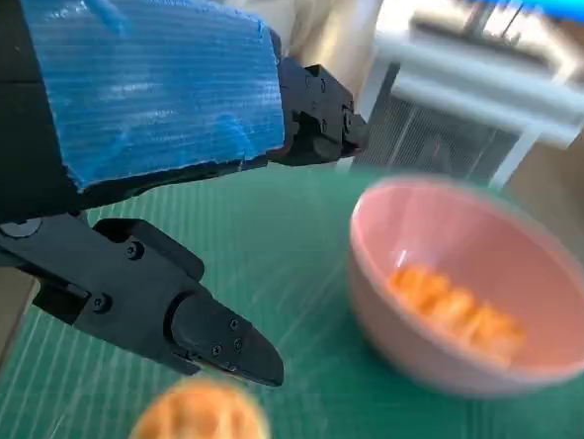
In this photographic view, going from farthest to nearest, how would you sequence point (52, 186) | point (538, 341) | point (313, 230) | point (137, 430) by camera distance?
1. point (313, 230)
2. point (538, 341)
3. point (137, 430)
4. point (52, 186)

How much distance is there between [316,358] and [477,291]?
17.6 cm

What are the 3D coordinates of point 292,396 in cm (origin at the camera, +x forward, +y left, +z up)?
(27.7, -0.1, -12.8)

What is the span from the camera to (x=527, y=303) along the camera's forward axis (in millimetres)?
331

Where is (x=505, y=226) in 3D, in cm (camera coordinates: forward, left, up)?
(36.0, -19.8, -0.7)

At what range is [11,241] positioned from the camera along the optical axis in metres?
0.06

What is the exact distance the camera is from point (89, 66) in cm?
5.2

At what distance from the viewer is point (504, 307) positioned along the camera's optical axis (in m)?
0.34

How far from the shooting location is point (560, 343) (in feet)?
0.91

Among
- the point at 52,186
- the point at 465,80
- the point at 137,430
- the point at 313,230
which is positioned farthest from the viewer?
the point at 465,80

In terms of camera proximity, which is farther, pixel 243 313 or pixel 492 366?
pixel 243 313

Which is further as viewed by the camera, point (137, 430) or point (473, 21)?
point (473, 21)

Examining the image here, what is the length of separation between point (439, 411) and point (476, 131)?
3.489 ft

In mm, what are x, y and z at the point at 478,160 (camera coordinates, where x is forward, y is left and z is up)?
(1206, -581, 183)

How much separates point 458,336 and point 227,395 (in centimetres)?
16.6

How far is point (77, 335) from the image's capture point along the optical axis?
273 millimetres

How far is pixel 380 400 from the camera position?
0.951 ft

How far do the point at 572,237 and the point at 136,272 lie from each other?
7.231ft

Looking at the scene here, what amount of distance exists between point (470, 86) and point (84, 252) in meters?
1.12

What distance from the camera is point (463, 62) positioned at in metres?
0.97

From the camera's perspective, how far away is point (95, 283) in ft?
0.25

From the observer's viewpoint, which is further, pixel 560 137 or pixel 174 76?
pixel 560 137

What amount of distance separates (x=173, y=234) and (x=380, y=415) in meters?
0.24
